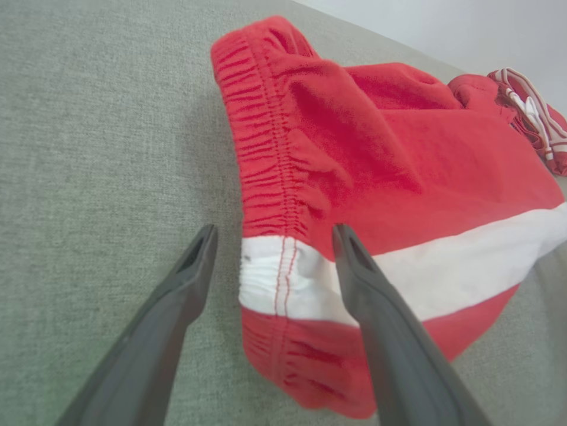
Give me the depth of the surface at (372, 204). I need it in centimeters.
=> approx. 15.7 centimeters
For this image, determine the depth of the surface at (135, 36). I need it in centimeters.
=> approx. 17.7 centimeters
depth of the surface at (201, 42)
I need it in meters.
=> approx. 0.202 meters
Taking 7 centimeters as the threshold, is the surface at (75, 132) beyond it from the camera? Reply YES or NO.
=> YES
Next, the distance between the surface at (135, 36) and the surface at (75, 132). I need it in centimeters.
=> approx. 8.9 centimeters
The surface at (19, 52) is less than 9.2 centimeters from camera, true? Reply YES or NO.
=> NO
